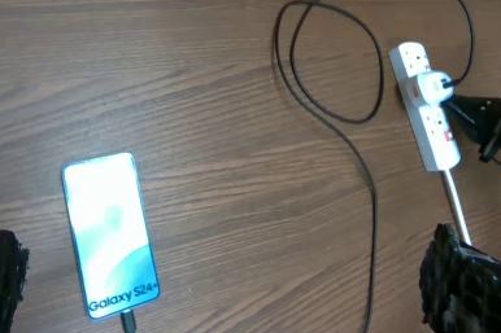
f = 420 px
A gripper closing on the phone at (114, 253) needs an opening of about 7cm.
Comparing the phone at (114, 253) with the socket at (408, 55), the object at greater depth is the socket.
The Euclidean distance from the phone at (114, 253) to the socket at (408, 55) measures 52cm.
